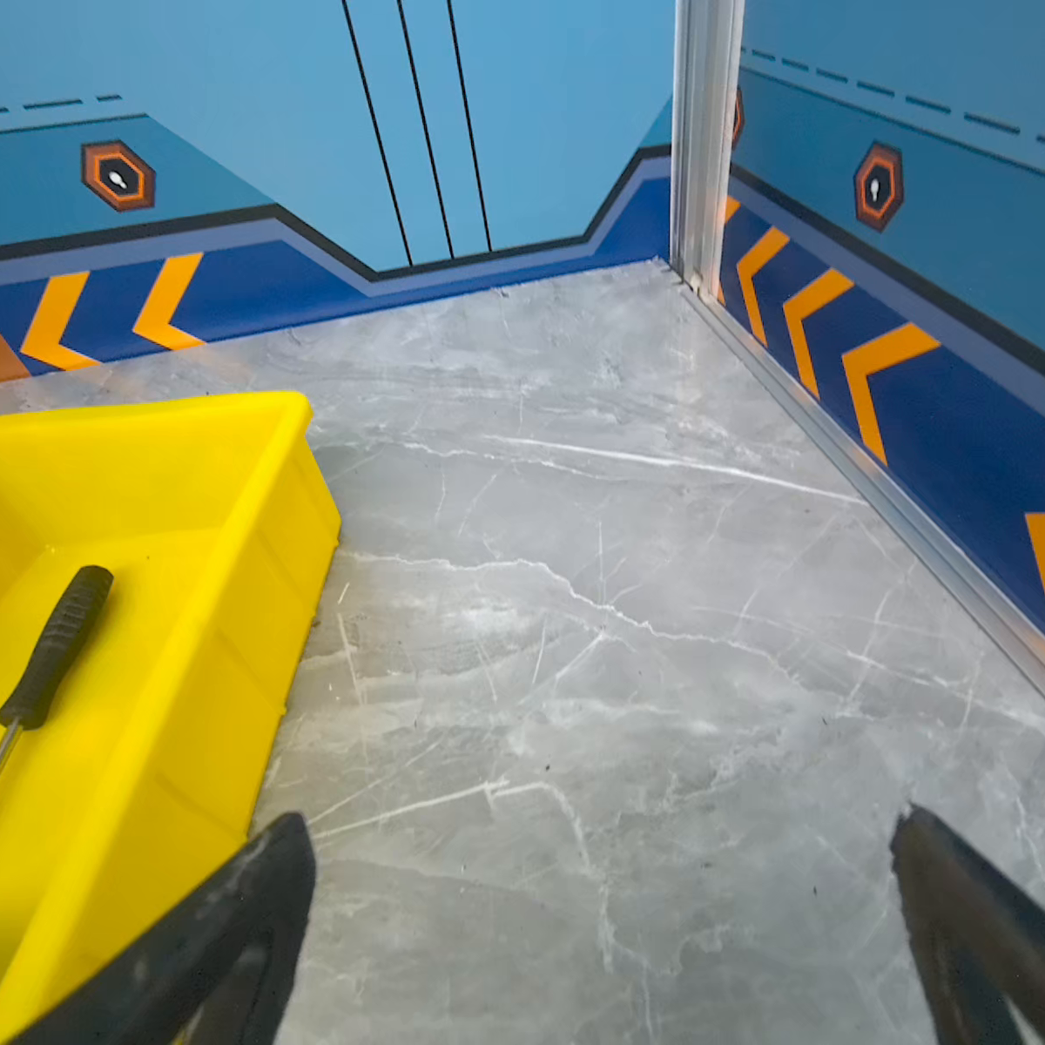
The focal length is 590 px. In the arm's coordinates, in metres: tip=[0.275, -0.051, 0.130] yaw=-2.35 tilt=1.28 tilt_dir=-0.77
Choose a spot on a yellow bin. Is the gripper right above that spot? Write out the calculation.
Yellow bin: at (221, 588)
Where the gripper would land: (629, 1000)
Offset right in the image ≈ -0.133 m
Offset up in the image ≈ 0.092 m
Image right, in the arm's axes = (cos(yaw), sin(yaw)) = (cos(-2.35), sin(-2.35)) = (-0.703, -0.711)
Image up, in the arm's axes = (-sin(yaw), cos(yaw)) = (0.711, -0.703)
Move = offset right × image right + offset up × image up = -0.133 × (-0.703, -0.711) + 0.092 × (0.711, -0.703) = (0.159, 0.030) m
Target = tip + move = (0.275, -0.051) + (0.159, 0.030) = (0.434, -0.021) m
Length of the move = √(0.159² + 0.030²) = 0.162 m
Lined up (within 0.02 m)? 0.162 ≥ 0.02, so no
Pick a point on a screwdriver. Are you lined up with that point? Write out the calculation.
Screwdriver: at (52, 661)
Where the gripper would land: (629, 1000)
Offset right in the image ≈ -0.241 m
Offset up in the image ≈ 0.105 m
Image right, in the arm's axes = (cos(yaw), sin(yaw)) = (cos(-2.35), sin(-2.35)) = (-0.703, -0.711)
Image up, in the arm's axes = (-sin(yaw), cos(yaw)) = (0.711, -0.703)
Move = offset right × image right + offset up × image up = -0.241 × (-0.703, -0.711) + 0.105 × (0.711, -0.703) = (0.244, 0.098) m
Target = tip + move = (0.275, -0.051) + (0.244, 0.098) = (0.519, 0.047) m
Length of the move = √(0.244² + 0.098²) = 0.263 m
Lined up (within 0.02 m)? 0.263 ≥ 0.02, so no
